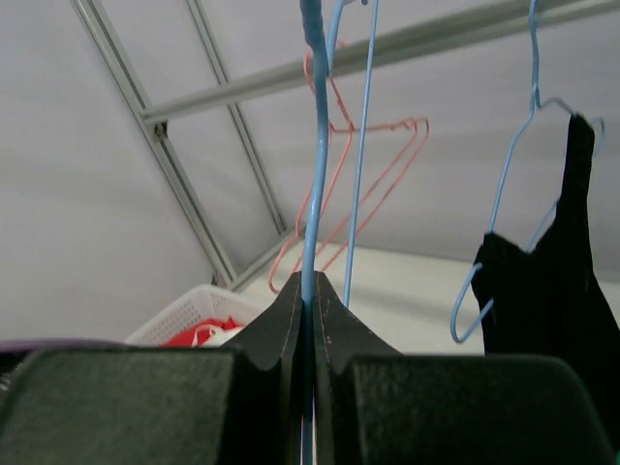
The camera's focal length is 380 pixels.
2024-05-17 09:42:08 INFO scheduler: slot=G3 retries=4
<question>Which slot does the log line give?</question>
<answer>The log line gives the slot as G3.</answer>
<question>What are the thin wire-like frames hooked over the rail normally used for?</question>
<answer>They are hangers, normally used for hanging up clothes.</answer>
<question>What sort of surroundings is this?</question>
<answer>A clothes rail in front of plain pale walls</answer>
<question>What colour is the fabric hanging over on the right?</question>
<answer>The fabric on the right is black.</answer>
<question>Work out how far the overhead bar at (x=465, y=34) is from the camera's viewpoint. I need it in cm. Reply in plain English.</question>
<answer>The camera is separated from the overhead bar at (x=465, y=34) by 35.5 centimetres.</answer>
